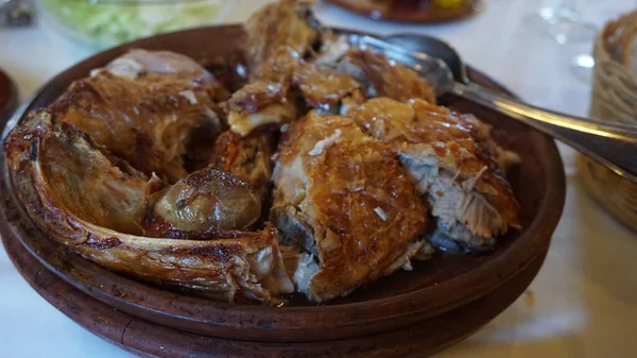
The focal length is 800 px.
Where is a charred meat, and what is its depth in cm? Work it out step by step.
Location: (342, 206)
Edges: (316, 115), (365, 283)
Apparent size = √((365 − 316)² + (283 − 115)²) = 175 px
Actual size ≈ 9.6 cm
Depth = focal length × actual size ÷ apparent size = 800 × 9.6 ÷ 175 = 43.9 cm
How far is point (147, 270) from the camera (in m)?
0.397
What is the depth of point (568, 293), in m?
0.487
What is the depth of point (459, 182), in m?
0.451
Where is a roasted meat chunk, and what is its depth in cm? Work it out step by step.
Location: (117, 214)
Edges: (4, 148), (289, 292)
Apparent size = √((289 − 4)² + (292 − 148)²) = 319 px
Actual size ≈ 16.3 cm
Depth = focal length × actual size ÷ apparent size = 800 × 16.3 ÷ 319 = 40.9 cm
